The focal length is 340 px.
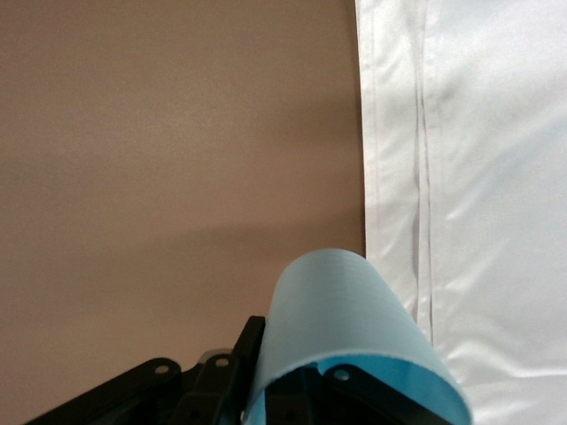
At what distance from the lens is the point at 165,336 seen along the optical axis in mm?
312

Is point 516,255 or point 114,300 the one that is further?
point 114,300

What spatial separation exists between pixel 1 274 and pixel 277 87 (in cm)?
28.9

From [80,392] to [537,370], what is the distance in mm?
429

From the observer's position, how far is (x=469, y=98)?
251 millimetres

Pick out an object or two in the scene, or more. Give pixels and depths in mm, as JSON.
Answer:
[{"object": "cup", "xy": [341, 305], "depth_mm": 133}, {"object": "cloth", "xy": [495, 177], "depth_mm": 265}]

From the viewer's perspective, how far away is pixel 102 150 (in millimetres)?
270

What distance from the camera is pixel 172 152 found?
0.269m

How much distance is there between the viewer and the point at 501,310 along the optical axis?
29.5cm

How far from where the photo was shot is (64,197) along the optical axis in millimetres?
281

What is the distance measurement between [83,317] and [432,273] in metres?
0.310

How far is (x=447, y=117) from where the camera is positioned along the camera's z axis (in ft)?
0.833

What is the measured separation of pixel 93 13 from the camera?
24.5cm

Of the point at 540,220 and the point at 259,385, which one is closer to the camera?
the point at 259,385

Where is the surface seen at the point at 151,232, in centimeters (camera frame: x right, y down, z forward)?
(-11.2, 1.3, 28.6)

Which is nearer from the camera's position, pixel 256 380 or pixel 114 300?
pixel 256 380

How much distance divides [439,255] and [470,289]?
0.142 ft

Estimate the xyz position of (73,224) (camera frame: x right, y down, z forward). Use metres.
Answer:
(-0.179, 0.007, 0.286)
